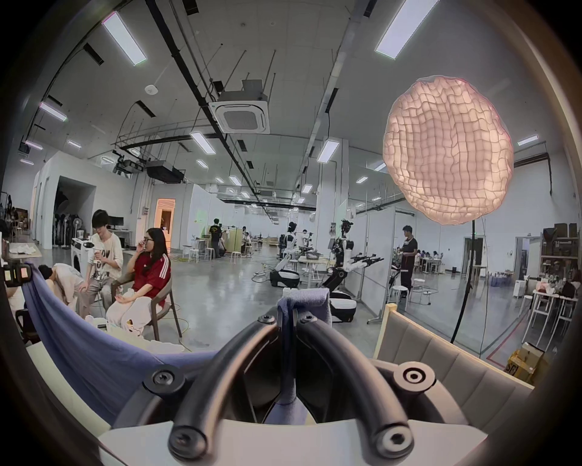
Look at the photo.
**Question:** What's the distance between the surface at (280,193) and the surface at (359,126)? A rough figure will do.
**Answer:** 4.6 m

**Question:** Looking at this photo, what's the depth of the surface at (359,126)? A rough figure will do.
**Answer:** 4.8 m

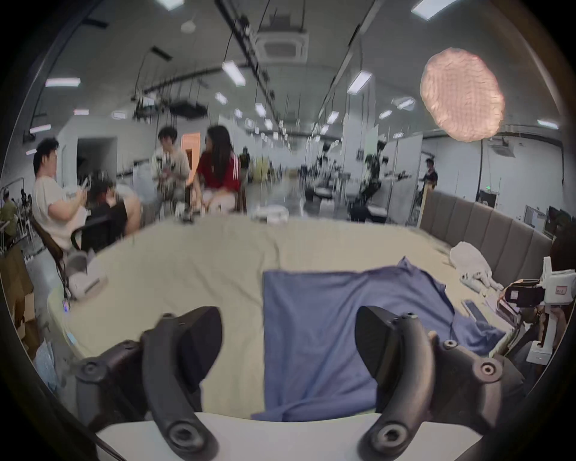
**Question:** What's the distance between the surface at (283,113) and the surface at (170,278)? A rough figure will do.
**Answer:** 7.8 m

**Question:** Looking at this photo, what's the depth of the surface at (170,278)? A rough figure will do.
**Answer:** 0.4 m

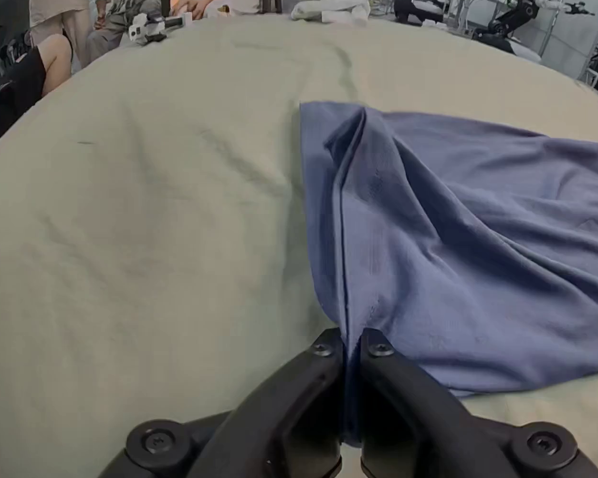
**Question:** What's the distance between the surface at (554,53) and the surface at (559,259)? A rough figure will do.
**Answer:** 3.6 m

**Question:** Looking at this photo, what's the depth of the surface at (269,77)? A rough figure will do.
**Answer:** 0.3 m

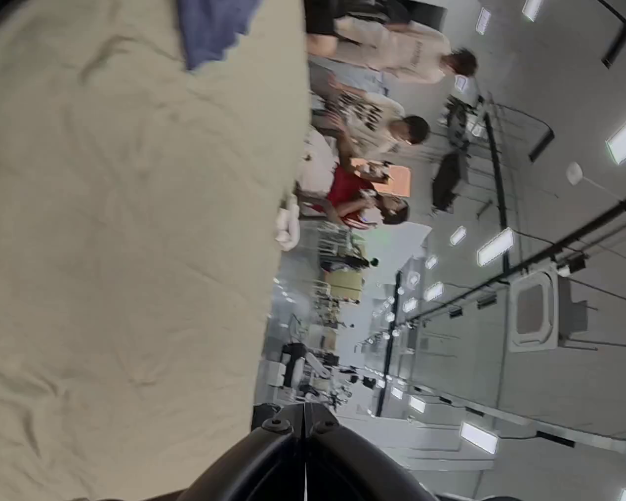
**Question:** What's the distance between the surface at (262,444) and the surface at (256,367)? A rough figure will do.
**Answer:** 1.0 m

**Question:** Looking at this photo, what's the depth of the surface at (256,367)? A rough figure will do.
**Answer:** 1.0 m

